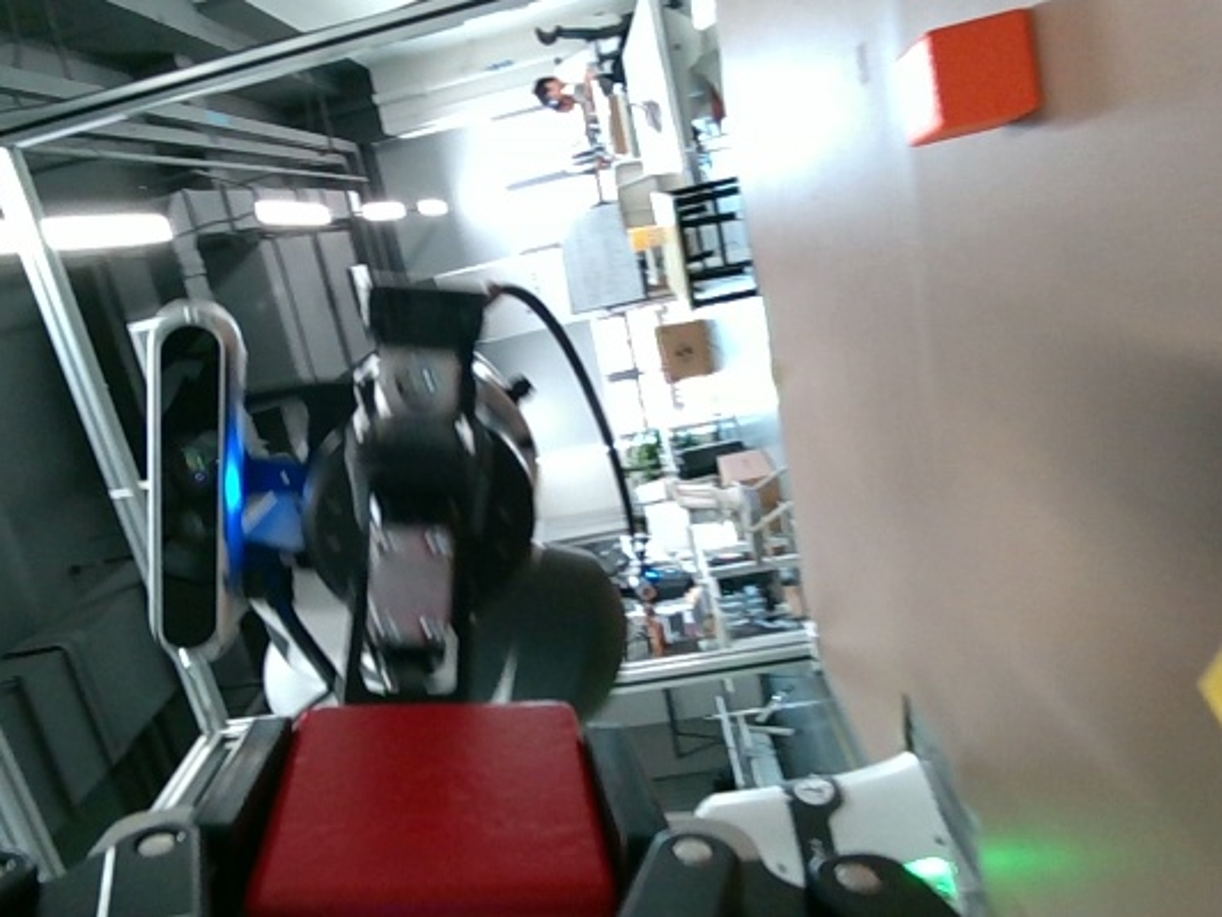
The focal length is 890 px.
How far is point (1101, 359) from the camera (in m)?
0.427
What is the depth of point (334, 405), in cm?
32.0
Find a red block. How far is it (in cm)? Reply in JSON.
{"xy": [437, 853], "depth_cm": 12.3}
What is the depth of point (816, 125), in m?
0.878
